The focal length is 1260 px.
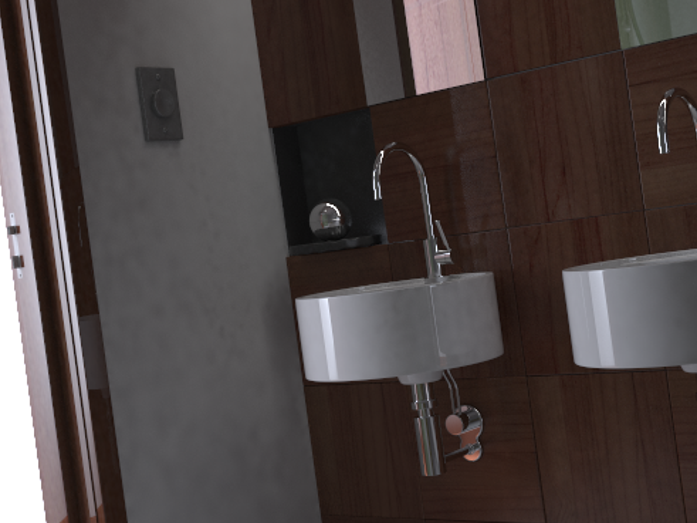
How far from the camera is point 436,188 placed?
2.79 metres

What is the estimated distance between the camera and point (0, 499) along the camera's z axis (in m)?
4.23

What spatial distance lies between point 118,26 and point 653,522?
60.1 inches

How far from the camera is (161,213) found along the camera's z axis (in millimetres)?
2768

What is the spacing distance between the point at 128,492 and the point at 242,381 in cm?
42

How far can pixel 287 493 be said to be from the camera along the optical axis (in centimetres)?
300

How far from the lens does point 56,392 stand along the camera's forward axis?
259 cm

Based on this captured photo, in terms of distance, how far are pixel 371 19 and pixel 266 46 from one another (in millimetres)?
327

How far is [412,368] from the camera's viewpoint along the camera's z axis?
7.95 ft

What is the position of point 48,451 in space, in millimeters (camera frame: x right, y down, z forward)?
(-623, 394, 2607)

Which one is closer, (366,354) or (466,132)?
(366,354)

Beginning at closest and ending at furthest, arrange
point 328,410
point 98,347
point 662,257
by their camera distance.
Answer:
point 662,257 < point 98,347 < point 328,410

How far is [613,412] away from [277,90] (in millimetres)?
1116

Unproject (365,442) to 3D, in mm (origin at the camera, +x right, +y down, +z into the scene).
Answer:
(40, 427, 2979)

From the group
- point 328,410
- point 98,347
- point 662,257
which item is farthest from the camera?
point 328,410

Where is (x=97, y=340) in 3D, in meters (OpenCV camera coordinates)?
(-0.52, 0.16, 2.59)

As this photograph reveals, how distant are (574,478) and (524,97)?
80 cm

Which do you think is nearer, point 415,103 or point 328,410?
point 415,103

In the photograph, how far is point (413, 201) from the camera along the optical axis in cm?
283

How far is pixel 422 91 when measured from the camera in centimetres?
278

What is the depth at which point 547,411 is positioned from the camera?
2.67 metres

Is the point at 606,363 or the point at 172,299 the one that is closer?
the point at 606,363

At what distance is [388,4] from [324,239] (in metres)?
0.56
